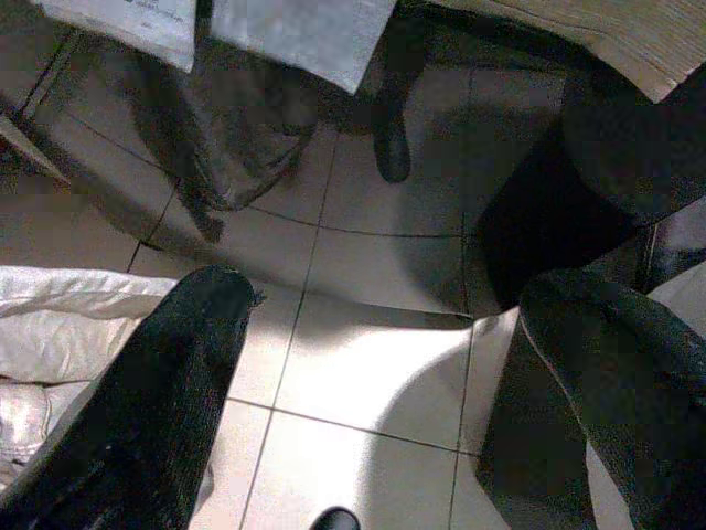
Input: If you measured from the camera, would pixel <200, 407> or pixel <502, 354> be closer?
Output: Pixel <200, 407>
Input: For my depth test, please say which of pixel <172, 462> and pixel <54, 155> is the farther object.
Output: Pixel <54, 155>
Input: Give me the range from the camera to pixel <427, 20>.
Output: Approximately 18.8 cm
